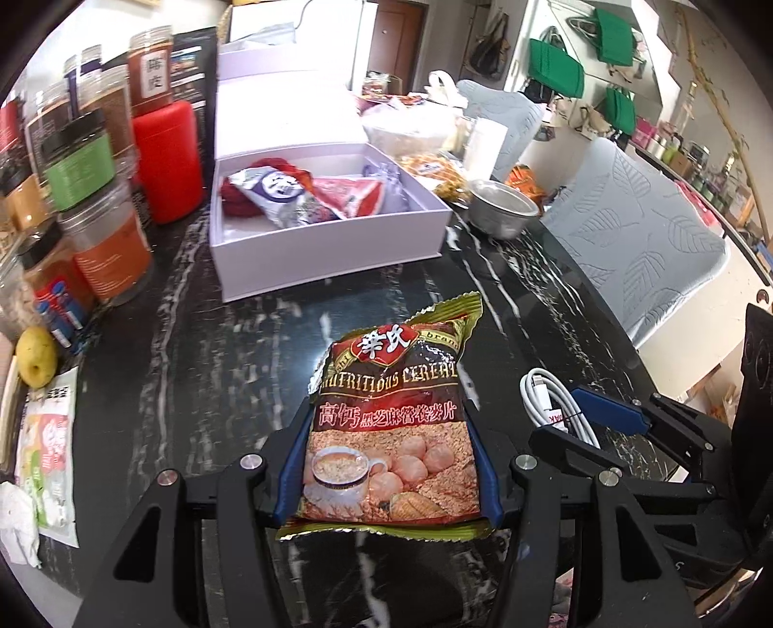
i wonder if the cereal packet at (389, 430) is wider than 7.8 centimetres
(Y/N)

N

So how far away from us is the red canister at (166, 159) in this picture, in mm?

234 millimetres

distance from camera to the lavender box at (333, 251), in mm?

248 millimetres

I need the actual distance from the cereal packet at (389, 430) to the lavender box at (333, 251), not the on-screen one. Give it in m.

0.192 metres

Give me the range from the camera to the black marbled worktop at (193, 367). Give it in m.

0.189 metres

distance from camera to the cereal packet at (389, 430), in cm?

8.9 centimetres

